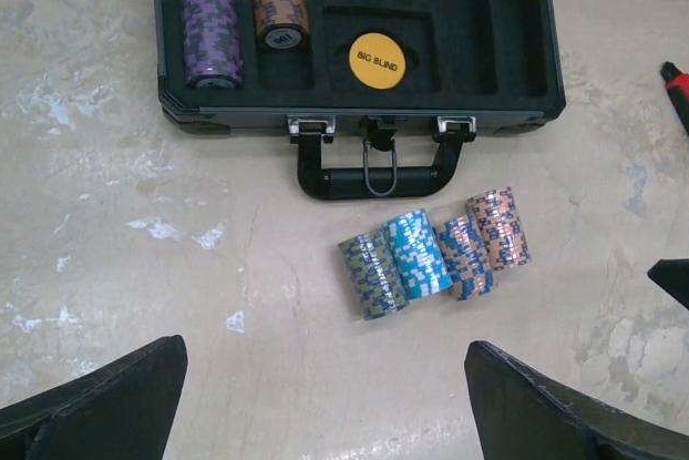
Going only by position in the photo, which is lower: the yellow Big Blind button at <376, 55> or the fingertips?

The fingertips.

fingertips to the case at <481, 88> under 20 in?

Yes.

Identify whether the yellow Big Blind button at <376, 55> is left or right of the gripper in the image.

Right.

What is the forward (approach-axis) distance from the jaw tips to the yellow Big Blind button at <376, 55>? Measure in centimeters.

30.8 cm.

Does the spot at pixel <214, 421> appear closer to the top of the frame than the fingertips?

No.

